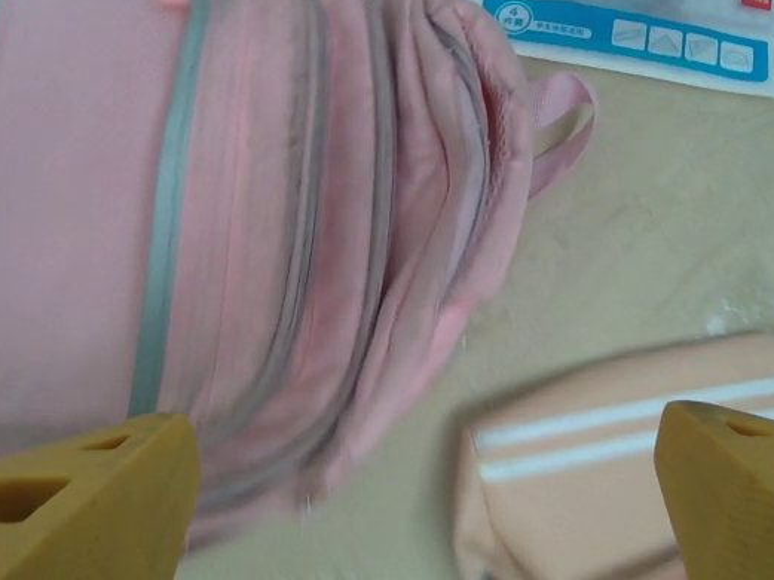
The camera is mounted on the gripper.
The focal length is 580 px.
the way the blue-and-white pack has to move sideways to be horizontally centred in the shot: left.
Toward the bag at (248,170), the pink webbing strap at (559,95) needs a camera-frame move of 5.4 in to the left, 1.6 in down and 2.0 in back.
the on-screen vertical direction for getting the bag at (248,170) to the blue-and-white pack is up
